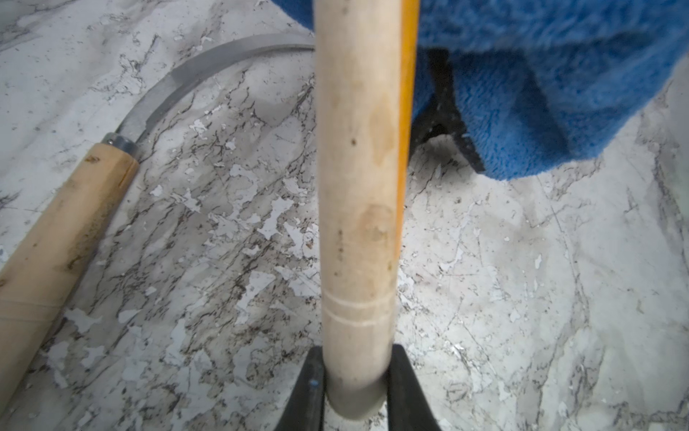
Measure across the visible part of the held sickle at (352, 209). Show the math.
Real span ≈ 1.8 cm
Edges: (319, 209), (403, 209)
Span in the image = 403 - 319 = 84 px
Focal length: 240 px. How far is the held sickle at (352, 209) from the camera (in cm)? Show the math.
Distance from the camera = focal length · real span / span in the image = 240 · 1.8 / 84 = 5.1 cm
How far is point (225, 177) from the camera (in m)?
0.151
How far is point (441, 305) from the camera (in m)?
0.141
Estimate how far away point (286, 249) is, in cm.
14.1
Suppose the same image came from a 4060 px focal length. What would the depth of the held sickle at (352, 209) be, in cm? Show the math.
Distance from the camera = focal length · real span / span in the image = 4060 · 1.8 / 84 = 87.0 cm
